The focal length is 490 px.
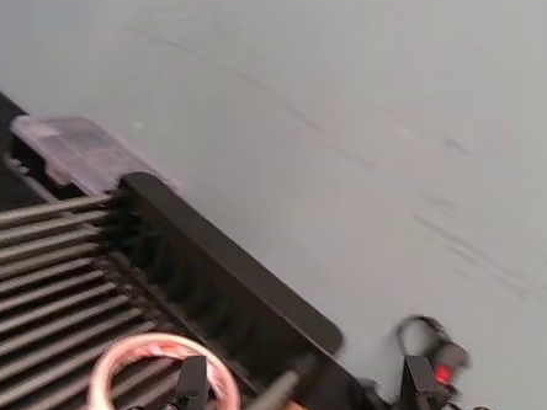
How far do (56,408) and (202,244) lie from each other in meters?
0.137

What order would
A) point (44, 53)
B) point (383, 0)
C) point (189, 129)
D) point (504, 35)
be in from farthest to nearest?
1. point (44, 53)
2. point (189, 129)
3. point (383, 0)
4. point (504, 35)

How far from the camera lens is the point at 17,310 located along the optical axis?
0.337m

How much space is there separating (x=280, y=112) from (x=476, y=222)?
185 mm

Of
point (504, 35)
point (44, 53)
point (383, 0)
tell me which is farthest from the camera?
point (44, 53)

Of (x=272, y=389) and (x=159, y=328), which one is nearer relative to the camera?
(x=272, y=389)

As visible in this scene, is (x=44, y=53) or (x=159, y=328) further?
(x=44, y=53)

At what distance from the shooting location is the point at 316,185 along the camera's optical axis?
41.5cm

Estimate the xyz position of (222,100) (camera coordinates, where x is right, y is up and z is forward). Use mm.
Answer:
(-47, 96, 453)

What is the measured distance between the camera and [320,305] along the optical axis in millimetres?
436

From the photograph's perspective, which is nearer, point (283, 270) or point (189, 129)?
point (283, 270)

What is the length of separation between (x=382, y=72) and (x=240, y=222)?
191 millimetres

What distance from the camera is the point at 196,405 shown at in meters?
0.156

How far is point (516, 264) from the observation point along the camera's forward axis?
339 millimetres

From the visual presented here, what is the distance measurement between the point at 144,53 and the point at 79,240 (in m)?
0.214

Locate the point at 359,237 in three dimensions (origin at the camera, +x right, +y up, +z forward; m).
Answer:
(0.071, -0.027, 0.402)

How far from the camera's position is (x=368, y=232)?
0.396m

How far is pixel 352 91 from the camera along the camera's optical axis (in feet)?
1.257

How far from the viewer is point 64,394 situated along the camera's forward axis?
292 millimetres

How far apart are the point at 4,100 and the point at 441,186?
53.7 cm

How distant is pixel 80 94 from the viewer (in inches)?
22.07

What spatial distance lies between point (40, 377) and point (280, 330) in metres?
0.151

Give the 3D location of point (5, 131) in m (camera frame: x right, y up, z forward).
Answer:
(-0.299, 0.082, 0.552)
